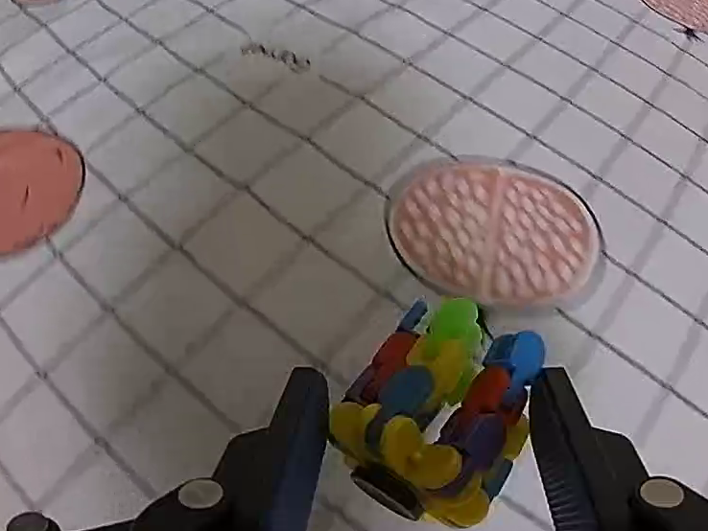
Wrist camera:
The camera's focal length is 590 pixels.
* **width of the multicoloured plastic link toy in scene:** 3.5 cm
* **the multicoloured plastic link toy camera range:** 10.0 cm
